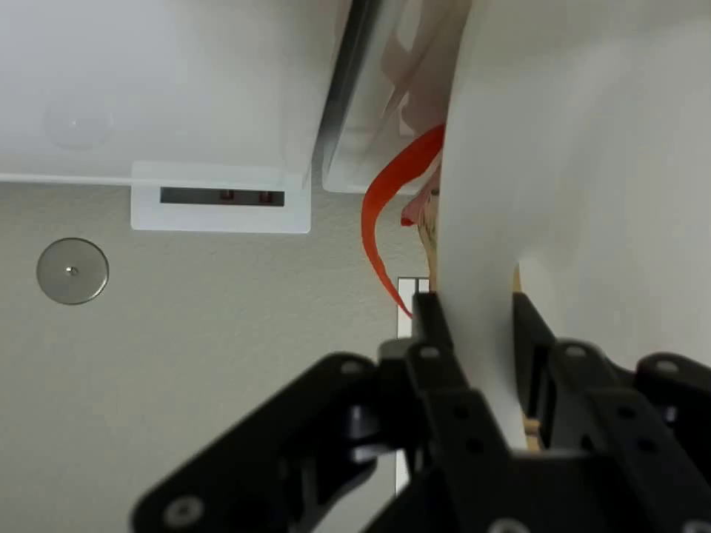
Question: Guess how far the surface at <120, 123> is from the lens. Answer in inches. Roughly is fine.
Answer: Around 20 inches

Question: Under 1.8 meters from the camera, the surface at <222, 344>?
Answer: Yes

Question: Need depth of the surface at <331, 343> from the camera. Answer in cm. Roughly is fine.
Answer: Around 93 centimeters

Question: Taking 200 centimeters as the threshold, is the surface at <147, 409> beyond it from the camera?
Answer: No

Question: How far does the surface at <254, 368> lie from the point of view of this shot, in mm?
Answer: Around 904 millimeters

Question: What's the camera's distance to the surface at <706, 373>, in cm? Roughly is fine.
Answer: Around 11 centimeters

